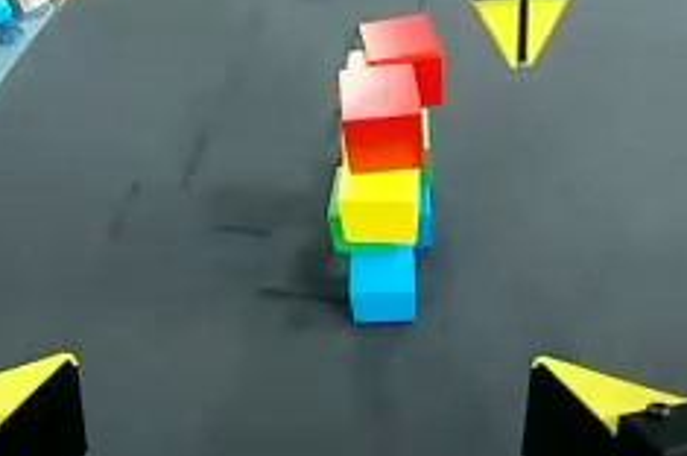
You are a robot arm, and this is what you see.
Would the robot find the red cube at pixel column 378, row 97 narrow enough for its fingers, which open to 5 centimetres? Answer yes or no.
Yes.
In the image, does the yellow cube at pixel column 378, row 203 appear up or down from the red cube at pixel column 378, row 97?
down
